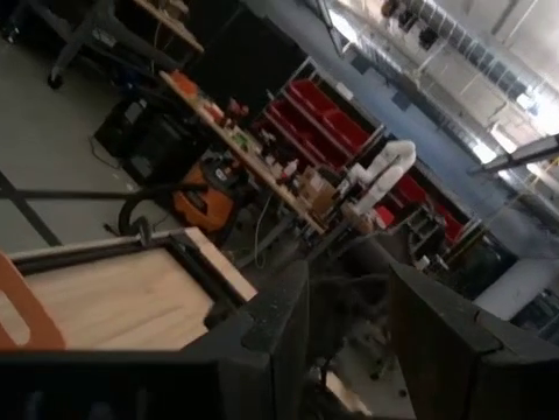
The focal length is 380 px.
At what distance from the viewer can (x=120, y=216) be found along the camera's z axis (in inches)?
94.94

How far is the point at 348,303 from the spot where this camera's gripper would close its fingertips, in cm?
24.1

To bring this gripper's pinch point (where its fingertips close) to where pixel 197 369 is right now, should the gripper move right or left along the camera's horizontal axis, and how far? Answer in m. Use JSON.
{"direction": "left", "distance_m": 0.029}

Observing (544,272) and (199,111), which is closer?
(199,111)

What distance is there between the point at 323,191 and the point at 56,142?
1.871 metres

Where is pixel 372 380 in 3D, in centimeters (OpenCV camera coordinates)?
(78.7, 144.7, 311.0)

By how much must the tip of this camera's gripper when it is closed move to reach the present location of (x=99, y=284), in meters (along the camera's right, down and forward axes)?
(-0.296, 0.094, 0.499)

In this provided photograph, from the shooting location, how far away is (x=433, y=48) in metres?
4.016

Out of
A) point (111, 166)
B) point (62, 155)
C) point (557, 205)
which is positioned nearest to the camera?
point (62, 155)

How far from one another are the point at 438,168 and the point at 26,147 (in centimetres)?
407.0

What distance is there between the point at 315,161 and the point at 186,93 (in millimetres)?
1646

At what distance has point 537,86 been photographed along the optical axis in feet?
10.115

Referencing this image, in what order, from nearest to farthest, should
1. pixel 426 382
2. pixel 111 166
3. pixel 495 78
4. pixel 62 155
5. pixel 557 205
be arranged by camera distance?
pixel 426 382, pixel 62 155, pixel 111 166, pixel 495 78, pixel 557 205

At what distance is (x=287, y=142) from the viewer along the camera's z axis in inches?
137.82

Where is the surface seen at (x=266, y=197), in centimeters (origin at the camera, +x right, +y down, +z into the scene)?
(-10.4, -10.3, 321.0)

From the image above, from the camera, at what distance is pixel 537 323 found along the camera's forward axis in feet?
14.189

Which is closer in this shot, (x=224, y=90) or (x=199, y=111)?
(x=199, y=111)

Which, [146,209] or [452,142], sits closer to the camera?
[146,209]

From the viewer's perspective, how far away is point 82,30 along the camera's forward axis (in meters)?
3.303

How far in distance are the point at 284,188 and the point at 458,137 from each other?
2.686m

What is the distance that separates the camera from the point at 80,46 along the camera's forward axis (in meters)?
3.341

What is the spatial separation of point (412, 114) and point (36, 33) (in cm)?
391.0

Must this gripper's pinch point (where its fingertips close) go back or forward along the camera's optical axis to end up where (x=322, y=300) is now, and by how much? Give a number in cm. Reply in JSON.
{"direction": "forward", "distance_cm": 23.1}

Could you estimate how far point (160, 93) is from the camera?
307.0 cm

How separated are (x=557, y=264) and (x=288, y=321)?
5491 mm

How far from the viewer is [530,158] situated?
302.5 cm

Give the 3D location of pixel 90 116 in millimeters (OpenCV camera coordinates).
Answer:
(-1569, -783, 3309)
